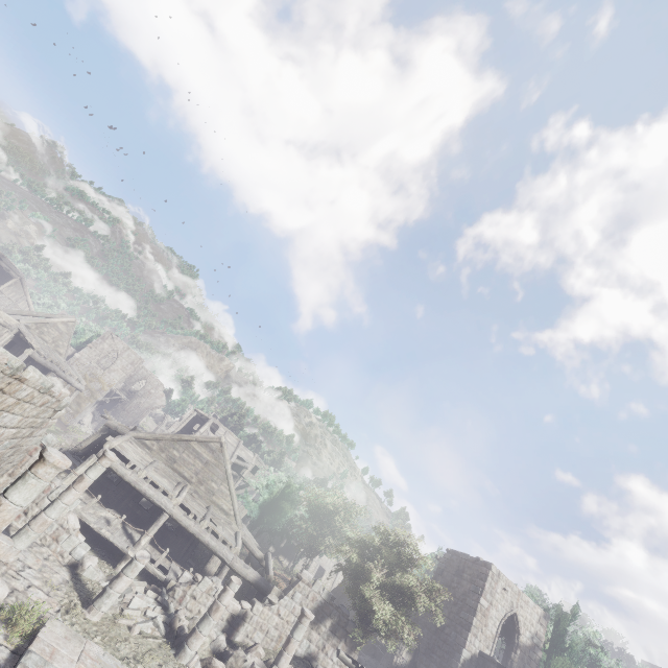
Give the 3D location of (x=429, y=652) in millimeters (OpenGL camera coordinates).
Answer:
(6072, -20272, -21234)

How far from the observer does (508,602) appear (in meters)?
22.0

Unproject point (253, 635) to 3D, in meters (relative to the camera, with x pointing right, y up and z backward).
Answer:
(-3.64, -13.55, -15.03)

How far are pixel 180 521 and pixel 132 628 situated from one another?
17.7 feet

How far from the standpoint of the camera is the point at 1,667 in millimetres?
7461

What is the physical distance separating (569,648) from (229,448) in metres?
33.0

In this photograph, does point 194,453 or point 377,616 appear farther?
point 194,453

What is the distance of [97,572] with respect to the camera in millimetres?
13555

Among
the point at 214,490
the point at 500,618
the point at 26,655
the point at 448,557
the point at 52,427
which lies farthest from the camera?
the point at 52,427

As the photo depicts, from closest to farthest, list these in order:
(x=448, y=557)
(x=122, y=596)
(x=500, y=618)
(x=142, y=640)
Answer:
(x=142, y=640), (x=122, y=596), (x=500, y=618), (x=448, y=557)

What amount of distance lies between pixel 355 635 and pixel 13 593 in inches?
561

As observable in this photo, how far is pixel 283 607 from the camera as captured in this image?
52.0 ft

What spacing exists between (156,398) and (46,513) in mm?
61846

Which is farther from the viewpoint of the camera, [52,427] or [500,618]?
[52,427]

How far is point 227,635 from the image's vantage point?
48.0 feet

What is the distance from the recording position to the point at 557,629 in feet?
77.4

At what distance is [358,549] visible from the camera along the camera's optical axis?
20078 millimetres

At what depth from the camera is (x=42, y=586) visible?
11.1 m

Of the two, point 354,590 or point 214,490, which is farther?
point 214,490

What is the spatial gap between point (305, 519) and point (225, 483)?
12845mm

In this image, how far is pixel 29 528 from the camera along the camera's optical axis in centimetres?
1119

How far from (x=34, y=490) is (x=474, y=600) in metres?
25.4

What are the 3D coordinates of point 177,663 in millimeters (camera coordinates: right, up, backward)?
(-5406, -11408, -11570)
